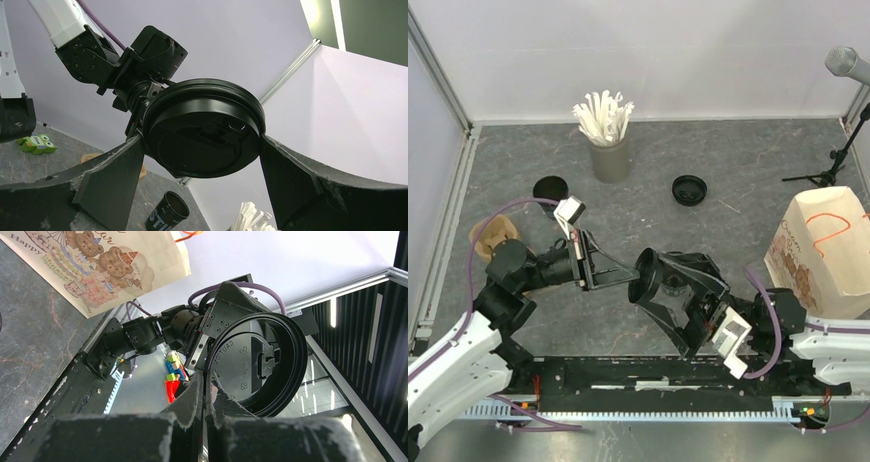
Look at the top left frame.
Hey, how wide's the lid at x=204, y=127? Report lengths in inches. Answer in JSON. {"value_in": 3.3}
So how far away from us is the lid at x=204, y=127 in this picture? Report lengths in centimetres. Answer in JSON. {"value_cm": 13.2}
